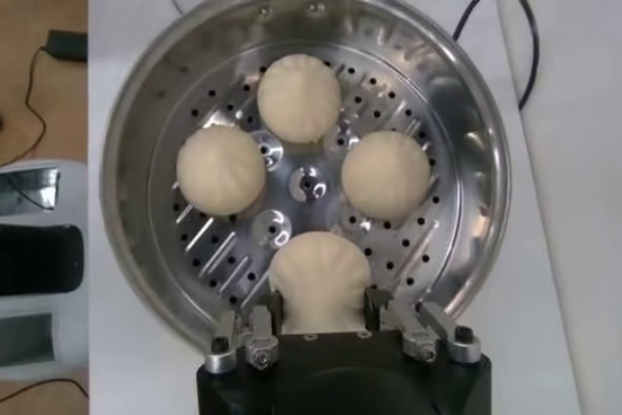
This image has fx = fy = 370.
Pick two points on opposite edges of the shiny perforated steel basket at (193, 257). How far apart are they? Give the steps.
Physical size ≈ 30.2 cm
Edge pixels: (102, 185), (503, 138)
Size in the image = √((503 - 102)² + (185 - 138)²) = 404 px
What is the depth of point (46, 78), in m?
1.267
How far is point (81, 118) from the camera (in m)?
1.244
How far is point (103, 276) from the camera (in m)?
0.463
